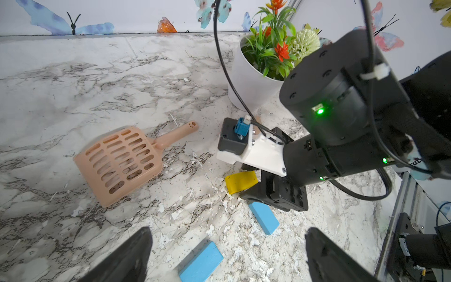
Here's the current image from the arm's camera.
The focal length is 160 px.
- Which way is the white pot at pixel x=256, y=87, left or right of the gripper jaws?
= right
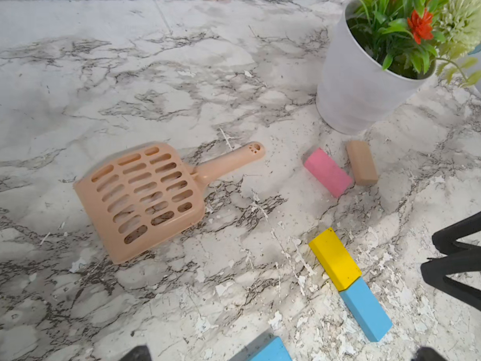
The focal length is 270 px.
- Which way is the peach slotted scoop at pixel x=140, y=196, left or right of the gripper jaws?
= left
